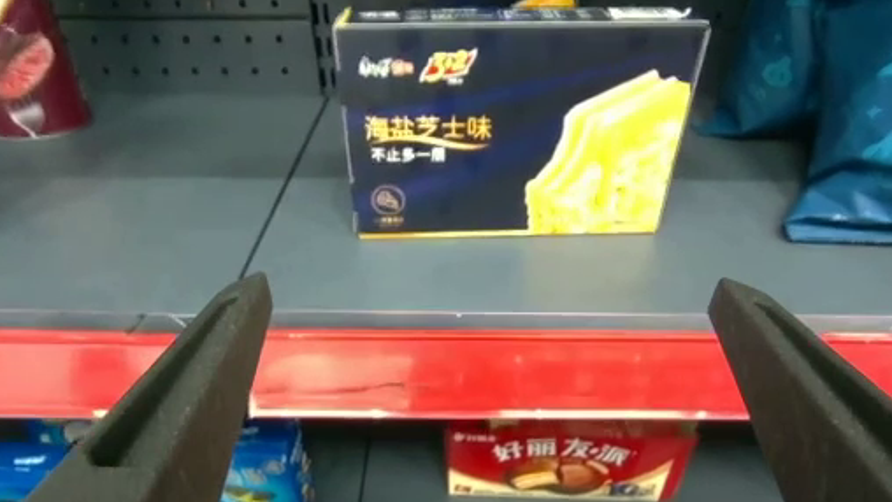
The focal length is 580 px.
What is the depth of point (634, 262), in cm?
28.1
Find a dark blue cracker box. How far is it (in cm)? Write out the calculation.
Pixel: (517, 107)
Endpoints: (345, 123), (686, 120)
Size in pixels = √((686 - 345)² + (123 - 120)²) = 341 px
Real size ≈ 15.6 cm
Depth = focal length × real size / size in pixels = 580 × 15.6 / 341 = 26.5 cm
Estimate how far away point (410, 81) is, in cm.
25.0
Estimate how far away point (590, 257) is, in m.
0.285
